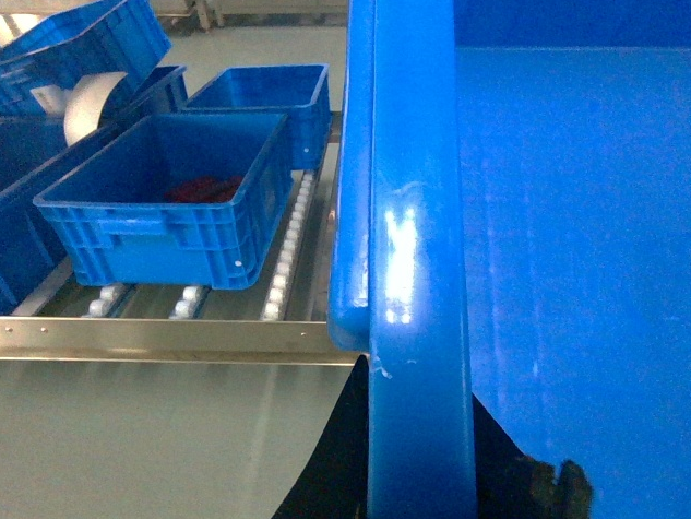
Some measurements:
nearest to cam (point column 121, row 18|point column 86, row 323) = Point column 86, row 323
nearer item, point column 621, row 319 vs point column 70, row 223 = Point column 621, row 319
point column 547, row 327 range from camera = 227 millimetres
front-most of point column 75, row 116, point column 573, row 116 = Point column 573, row 116
